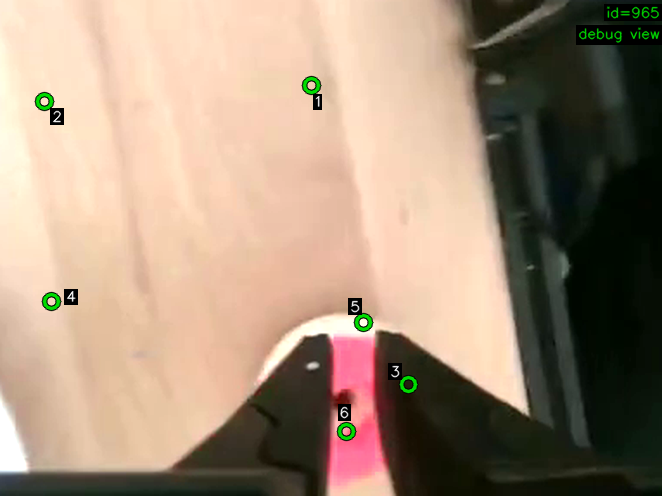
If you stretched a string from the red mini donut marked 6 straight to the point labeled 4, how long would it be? It's about 0.098 m.
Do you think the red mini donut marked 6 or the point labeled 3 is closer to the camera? The point labeled 3 is closer to the camera.
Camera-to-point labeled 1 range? It's 0.178 m away.
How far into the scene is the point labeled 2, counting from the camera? 0.160 m.
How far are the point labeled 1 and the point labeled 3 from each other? Looks like 0.120 m.
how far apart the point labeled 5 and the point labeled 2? It's about 0.119 m.
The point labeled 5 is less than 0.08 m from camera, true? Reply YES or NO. NO.
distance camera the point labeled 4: Somewhere near 0.164 m.
